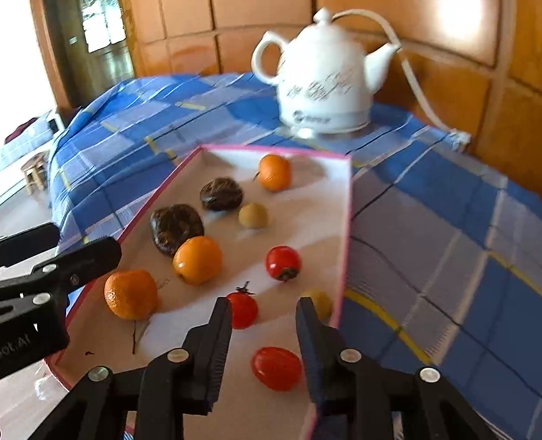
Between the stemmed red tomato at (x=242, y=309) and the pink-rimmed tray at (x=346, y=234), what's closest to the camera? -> the stemmed red tomato
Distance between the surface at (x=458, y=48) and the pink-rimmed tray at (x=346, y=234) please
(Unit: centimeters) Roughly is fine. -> 40 centimetres
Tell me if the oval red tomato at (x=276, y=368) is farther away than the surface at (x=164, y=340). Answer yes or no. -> no
